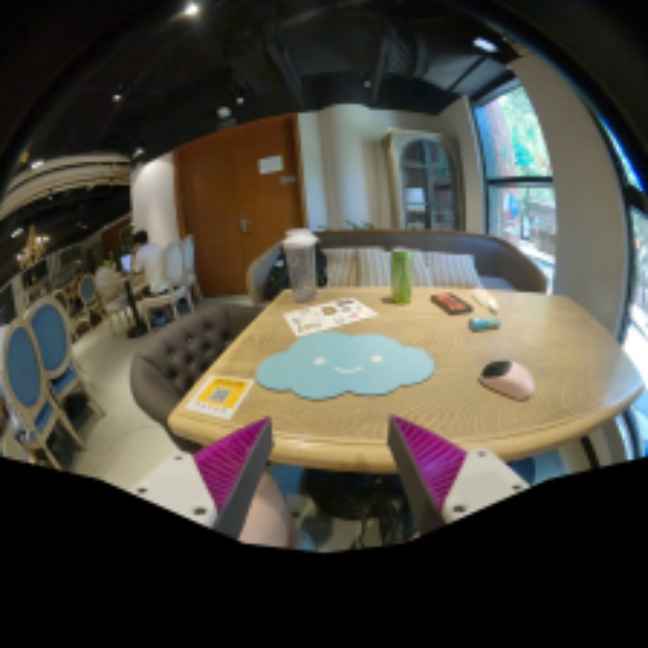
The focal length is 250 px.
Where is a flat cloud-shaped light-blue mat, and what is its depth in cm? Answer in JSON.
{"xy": [345, 365], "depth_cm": 44.9}
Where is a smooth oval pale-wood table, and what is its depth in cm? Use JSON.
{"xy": [435, 406], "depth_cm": 33.0}
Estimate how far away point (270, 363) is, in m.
0.479
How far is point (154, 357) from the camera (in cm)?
66.9
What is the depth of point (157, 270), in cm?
215.4
